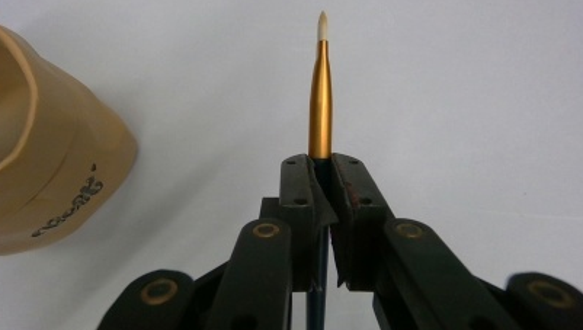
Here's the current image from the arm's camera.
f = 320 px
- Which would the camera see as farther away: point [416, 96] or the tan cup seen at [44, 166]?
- point [416, 96]
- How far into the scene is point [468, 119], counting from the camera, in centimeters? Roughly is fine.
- roughly 19 cm
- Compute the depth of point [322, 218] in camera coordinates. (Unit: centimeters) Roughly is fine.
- roughly 8 cm
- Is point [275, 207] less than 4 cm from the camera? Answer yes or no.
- no
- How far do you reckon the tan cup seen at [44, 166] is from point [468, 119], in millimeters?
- roughly 205 mm
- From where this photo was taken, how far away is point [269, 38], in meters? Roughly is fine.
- roughly 0.18 m
